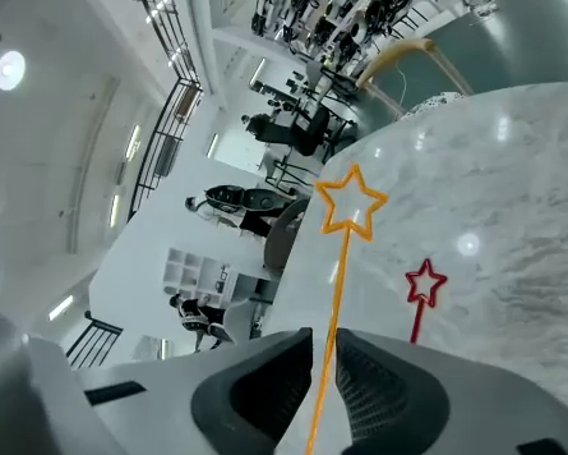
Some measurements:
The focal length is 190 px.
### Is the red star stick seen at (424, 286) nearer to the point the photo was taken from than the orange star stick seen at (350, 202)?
yes

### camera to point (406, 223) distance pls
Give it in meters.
roughly 0.196 meters

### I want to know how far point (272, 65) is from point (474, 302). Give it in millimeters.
roughly 8602 millimeters

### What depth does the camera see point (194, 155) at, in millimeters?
roughly 3379 millimeters

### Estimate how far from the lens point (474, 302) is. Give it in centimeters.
roughly 10.1 centimeters

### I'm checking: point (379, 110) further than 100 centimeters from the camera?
yes

